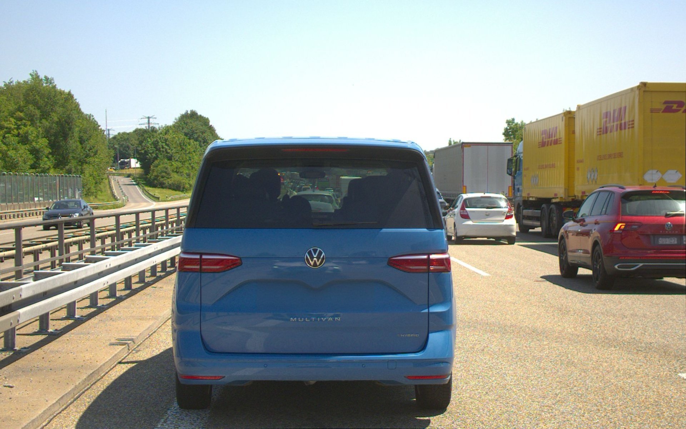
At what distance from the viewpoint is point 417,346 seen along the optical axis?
776 centimetres

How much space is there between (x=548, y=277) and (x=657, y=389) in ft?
40.2

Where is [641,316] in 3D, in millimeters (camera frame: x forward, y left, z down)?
(15007, -3686, 1301)

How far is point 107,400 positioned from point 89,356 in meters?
1.77

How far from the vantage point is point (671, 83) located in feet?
93.1

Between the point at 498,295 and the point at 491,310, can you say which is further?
the point at 498,295

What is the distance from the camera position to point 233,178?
25.7 feet

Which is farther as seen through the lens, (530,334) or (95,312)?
(95,312)

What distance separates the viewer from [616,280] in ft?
61.8

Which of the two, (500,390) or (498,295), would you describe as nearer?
(500,390)

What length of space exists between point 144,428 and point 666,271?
1214cm

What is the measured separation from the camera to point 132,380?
9.85 meters

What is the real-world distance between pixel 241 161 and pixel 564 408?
2.95 metres

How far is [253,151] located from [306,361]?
1.35 m

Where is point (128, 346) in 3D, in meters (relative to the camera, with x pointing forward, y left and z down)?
(11.44, 1.99, 1.26)

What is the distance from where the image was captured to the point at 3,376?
9432 millimetres

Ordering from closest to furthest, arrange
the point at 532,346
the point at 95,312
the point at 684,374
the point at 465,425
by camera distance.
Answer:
the point at 465,425
the point at 684,374
the point at 532,346
the point at 95,312

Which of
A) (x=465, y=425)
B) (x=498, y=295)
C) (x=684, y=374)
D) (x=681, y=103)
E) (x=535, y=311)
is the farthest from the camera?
(x=681, y=103)

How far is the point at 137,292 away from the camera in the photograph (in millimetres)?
16958

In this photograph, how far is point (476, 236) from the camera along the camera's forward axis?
3534 cm

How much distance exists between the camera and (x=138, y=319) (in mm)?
13542

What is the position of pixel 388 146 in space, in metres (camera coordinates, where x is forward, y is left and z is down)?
(8.02, -0.31, -0.42)

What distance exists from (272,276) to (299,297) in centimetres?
23
